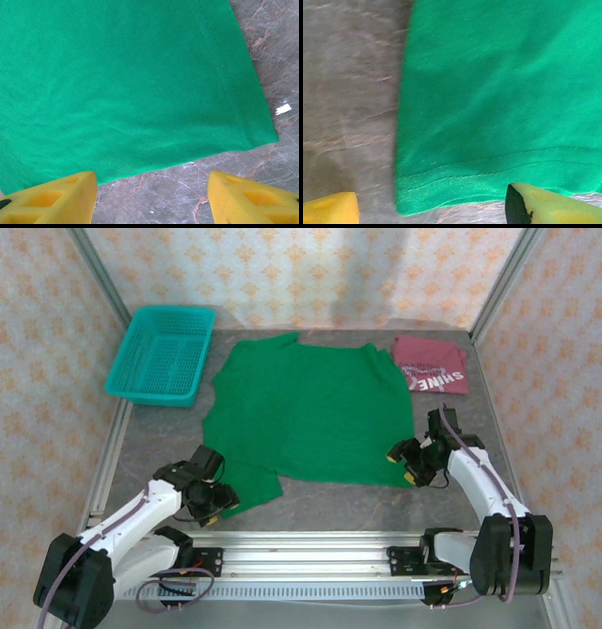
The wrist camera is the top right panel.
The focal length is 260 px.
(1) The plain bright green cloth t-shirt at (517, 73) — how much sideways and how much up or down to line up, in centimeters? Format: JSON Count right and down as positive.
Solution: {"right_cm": 2.8, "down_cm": -4.2}
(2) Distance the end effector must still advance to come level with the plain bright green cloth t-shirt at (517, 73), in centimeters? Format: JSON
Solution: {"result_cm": 1.3}
